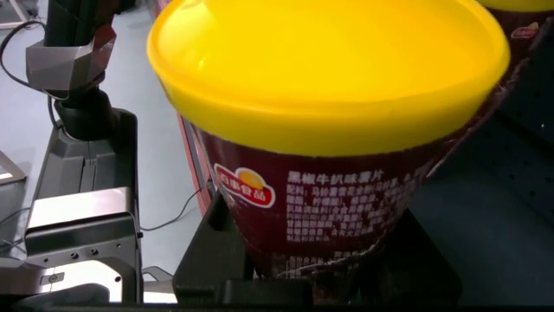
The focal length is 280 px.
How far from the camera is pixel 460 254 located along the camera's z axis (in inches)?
11.03

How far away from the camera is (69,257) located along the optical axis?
40.9cm

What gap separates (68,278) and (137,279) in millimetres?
87

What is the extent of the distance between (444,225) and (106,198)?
0.48 metres

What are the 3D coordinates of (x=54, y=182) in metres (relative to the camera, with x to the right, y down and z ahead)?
(-0.366, 0.043, 0.465)

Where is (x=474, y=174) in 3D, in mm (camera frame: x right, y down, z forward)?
(245, 22, 344)

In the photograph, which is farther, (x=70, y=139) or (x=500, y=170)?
(x=70, y=139)

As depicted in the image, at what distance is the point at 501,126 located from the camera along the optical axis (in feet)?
1.10

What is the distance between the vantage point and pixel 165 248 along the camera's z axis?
1287 mm

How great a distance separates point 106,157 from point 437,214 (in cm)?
53.0

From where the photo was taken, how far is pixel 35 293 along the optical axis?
368mm

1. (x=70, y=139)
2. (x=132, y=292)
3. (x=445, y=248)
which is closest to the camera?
(x=445, y=248)

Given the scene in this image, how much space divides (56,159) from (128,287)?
27.5cm

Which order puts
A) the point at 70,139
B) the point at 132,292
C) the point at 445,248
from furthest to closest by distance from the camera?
the point at 70,139, the point at 132,292, the point at 445,248

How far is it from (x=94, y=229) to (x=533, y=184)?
0.58m

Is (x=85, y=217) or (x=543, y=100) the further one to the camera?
(x=85, y=217)

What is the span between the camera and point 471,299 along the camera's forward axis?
9.98 inches

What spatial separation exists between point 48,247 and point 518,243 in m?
0.60

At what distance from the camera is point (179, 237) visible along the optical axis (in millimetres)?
1318

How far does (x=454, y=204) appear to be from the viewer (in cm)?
31.7

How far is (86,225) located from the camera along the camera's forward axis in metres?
0.43

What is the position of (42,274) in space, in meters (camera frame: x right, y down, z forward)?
(-0.318, 0.161, 0.384)

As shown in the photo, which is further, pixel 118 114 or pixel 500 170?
pixel 118 114
